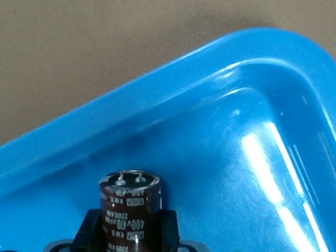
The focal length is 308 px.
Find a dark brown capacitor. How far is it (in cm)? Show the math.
Location: (129, 224)
Edge pixels: (102, 227), (161, 225)
Span in pixels = √((161 - 102)² + (227 - 225)²) = 59 px
Actual span ≈ 2.8 cm
Distance from the camera = focal length · actual span / span in pixels = 308 · 2.8 / 59 = 14.6 cm
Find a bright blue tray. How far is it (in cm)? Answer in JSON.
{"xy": [267, 56], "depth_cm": 11.6}
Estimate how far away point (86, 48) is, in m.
0.155
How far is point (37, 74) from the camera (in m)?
0.160
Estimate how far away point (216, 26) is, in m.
0.146
